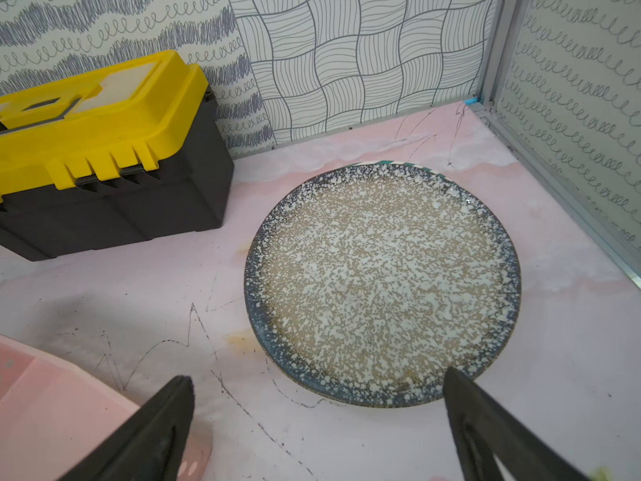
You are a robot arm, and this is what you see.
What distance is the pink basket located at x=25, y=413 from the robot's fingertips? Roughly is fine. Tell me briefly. 15 in from the fingertips.
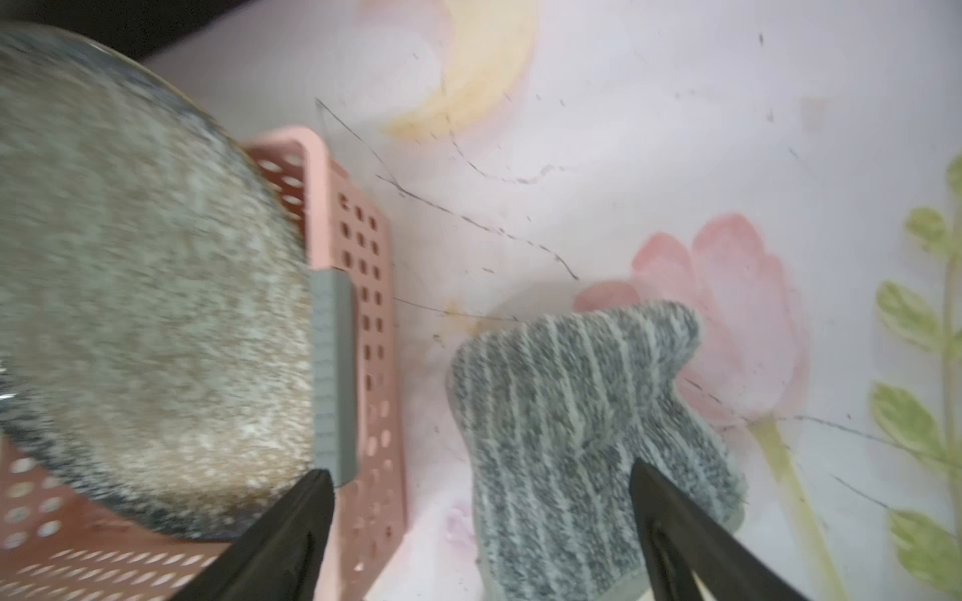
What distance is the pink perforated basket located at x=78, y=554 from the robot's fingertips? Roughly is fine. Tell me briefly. 13 in from the fingertips.
